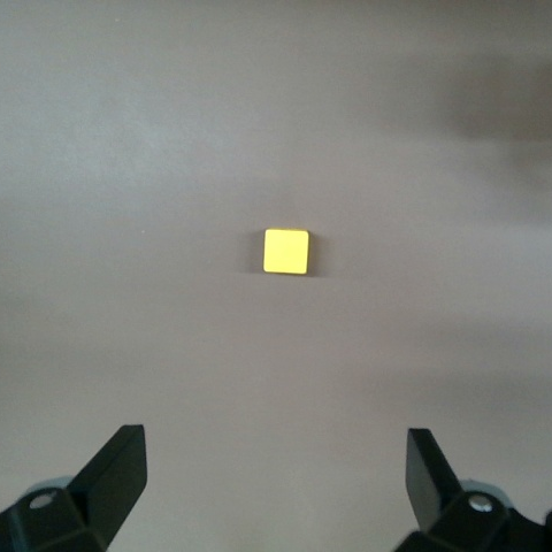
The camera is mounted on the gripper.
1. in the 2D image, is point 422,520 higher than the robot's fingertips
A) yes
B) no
B
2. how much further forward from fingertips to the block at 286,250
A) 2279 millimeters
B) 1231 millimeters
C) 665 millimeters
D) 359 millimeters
D
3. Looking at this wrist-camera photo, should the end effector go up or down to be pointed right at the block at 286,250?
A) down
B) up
B
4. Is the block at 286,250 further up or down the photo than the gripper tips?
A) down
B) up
B
